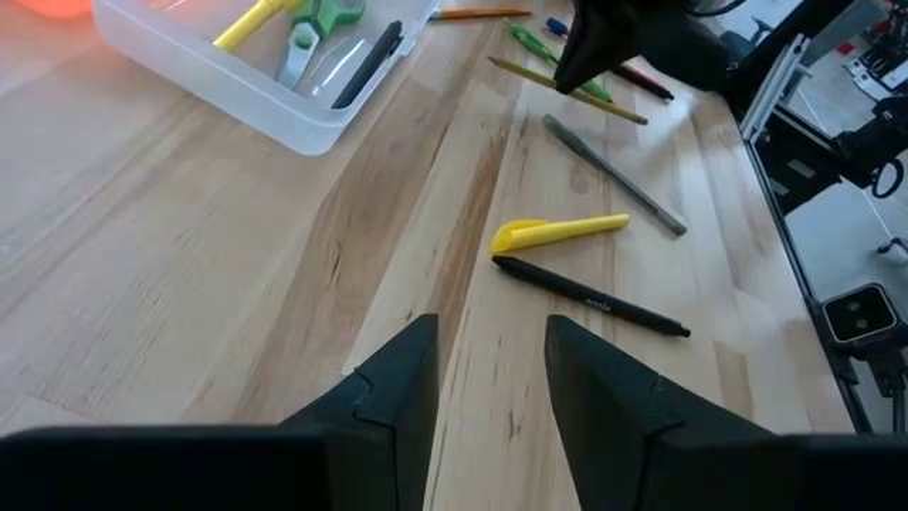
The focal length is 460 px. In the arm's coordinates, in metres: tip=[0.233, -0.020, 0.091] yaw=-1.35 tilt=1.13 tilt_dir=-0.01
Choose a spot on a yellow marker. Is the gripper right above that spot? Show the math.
Yellow marker: at (521, 233)
Spot straight below the gripper: (374, 463)
Gap right in the picture ≈ 0.070 m
Gap up in the picture ≈ 0.137 m
Picture right, in the arm's axes = (cos(yaw), sin(yaw)) = (cos(-1.35), sin(-1.35)) = (0.219, -0.976)
Picture up, in the arm's axes = (-sin(yaw), cos(yaw)) = (0.976, 0.219)
Move = gap right × picture right + gap up × picture up = 0.070 × (0.219, -0.976) + 0.137 × (0.976, 0.219) = (0.149, -0.038) m
New position = tip + move = (0.233, -0.020) + (0.149, -0.038) = (0.382, -0.058) m
Length of the move = √(0.149² + (-0.038)²) = 0.154 m
Lined up (within 0.02 m)? 0.154 ≥ 0.02, so no
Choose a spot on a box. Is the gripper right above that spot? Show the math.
Box: at (162, 30)
Spot straight below the gripper: (374, 463)
Gap right in the picture ≈ -0.134 m
Gap up in the picture ≈ 0.155 m
Picture right, in the arm's axes = (cos(yaw), sin(yaw)) = (cos(-1.35), sin(-1.35)) = (0.219, -0.976)
Picture up, in the arm's axes = (-sin(yaw), cos(yaw)) = (0.976, 0.219)
Move = gap right × picture right + gap up × picture up = -0.134 × (0.219, -0.976) + 0.155 × (0.976, 0.219) = (0.122, 0.165) m
New position = tip + move = (0.233, -0.020) + (0.122, 0.165) = (0.355, 0.145) m
Length of the move = √(0.122² + 0.165²) = 0.205 m
Lined up (within 0.02 m)? 0.205 ≥ 0.02, so no
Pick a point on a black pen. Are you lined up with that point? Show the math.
Black pen: at (518, 268)
Spot straight below the gripper: (374, 463)
Gap right in the picture ≈ 0.069 m
Gap up in the picture ≈ 0.114 m
Picture right, in the arm's axes = (cos(yaw), sin(yaw)) = (cos(-1.35), sin(-1.35)) = (0.219, -0.976)
Picture up, in the arm's axes = (-sin(yaw), cos(yaw)) = (0.976, 0.219)
Move = gap right × picture right + gap up × picture up = 0.069 × (0.219, -0.976) + 0.114 × (0.976, 0.219) = (0.126, -0.042) m
New position = tip + move = (0.233, -0.020) + (0.126, -0.042) = (0.359, -0.062) m
Length of the move = √(0.126² + (-0.042)²) = 0.133 m
Lined up (within 0.02 m)? 0.133 ≥ 0.02, so no
